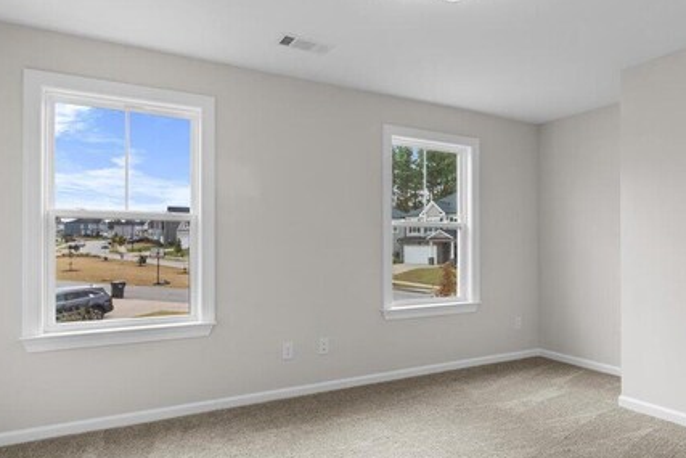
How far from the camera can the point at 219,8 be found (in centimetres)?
307

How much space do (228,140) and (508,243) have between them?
2.94m

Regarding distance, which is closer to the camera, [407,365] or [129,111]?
[129,111]

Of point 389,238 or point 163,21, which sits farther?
point 389,238

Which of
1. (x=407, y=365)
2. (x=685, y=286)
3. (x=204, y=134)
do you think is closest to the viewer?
(x=685, y=286)

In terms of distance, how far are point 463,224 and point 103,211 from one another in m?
3.10

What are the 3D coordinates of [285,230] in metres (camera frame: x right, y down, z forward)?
(-0.43, 0.02, 4.11)

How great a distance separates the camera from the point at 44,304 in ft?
11.2

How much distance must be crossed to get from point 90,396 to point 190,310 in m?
0.81

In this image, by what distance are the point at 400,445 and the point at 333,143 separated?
7.84 feet

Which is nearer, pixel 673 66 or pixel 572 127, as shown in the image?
pixel 673 66

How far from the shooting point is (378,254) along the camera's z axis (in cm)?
451

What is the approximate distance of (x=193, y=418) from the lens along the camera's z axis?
3626mm

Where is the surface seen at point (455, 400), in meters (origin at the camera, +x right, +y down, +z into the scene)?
(0.85, 1.30, 3.87)

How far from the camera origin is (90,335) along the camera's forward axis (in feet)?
11.3

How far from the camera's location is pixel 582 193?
4949 millimetres

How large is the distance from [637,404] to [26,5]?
455 cm

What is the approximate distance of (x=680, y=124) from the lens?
3.31m

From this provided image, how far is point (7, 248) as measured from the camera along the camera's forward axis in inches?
130

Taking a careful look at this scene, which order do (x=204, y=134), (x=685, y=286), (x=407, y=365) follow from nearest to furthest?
1. (x=685, y=286)
2. (x=204, y=134)
3. (x=407, y=365)

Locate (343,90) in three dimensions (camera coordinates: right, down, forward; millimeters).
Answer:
(14, -1137, 4404)

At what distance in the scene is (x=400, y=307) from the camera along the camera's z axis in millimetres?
4593

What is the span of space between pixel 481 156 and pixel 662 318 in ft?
7.57
